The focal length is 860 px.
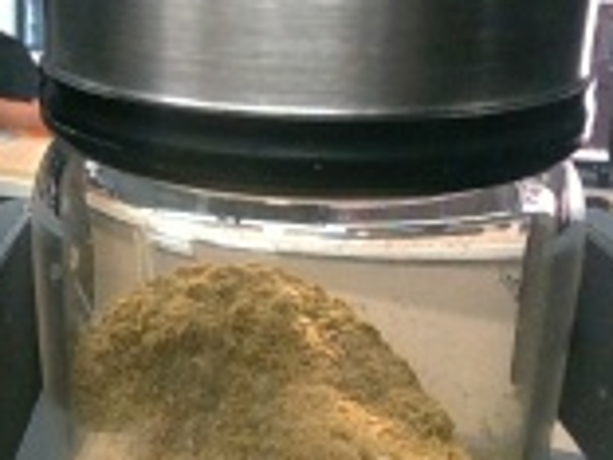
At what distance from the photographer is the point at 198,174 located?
2.70 inches

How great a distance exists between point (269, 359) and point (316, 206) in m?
0.013

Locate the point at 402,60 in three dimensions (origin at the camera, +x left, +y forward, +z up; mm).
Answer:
(-7, 65, 13)

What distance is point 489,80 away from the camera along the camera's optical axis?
6.8 cm

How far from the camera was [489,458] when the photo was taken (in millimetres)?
80

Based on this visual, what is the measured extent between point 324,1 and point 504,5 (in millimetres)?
15

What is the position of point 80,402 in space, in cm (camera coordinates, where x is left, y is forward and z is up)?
(2.1, 7.9, -1.6)

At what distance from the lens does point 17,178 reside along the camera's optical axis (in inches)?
61.91

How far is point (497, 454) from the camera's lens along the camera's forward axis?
8.1cm

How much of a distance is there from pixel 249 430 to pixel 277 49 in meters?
0.032

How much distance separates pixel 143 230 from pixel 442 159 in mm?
25

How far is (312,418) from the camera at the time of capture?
2.86 inches

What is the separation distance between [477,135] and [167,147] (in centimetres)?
2.5

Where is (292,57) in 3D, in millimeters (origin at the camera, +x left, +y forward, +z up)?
(1, 64, 13)

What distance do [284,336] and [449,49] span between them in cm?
2.6

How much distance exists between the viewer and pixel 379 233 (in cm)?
7.0

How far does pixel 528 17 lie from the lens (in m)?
0.069

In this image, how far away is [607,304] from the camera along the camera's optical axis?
97 mm
